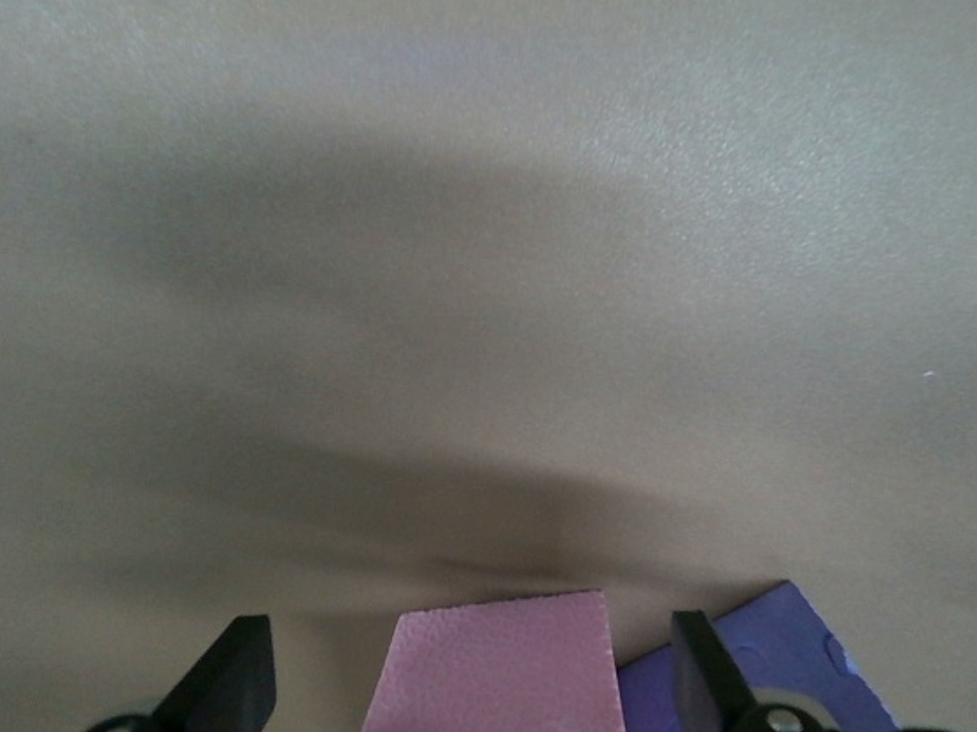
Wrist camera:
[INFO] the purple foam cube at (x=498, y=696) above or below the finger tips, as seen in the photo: Below
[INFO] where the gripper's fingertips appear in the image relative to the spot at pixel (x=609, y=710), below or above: Above
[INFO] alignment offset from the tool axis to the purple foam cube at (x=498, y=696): Right by 0.2 in / down by 0.6 in
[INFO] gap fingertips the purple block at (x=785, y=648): 3.1 in
